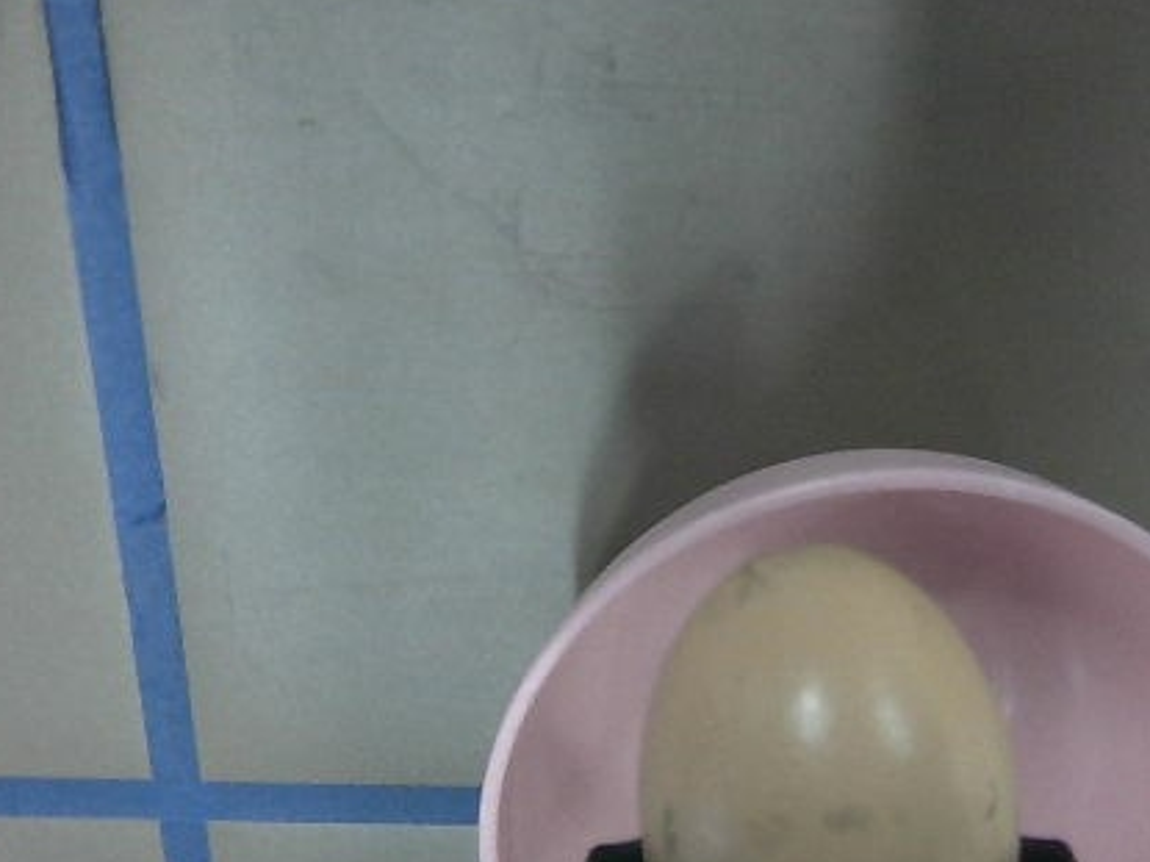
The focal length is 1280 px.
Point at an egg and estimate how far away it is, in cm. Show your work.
Location: (824, 780)
Edges: (641, 807), (1015, 807)
Apparent size = 1015 - 641 = 374 px
Actual size: about 4.3 cm
Depth = focal length * actual size / apparent size = 1280 * 4.3 / 374 = 14.7 cm
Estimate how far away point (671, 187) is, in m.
0.227
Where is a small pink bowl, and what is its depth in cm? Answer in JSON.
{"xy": [1134, 683], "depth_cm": 23.4}
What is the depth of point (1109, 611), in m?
0.230
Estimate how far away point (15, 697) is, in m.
0.259
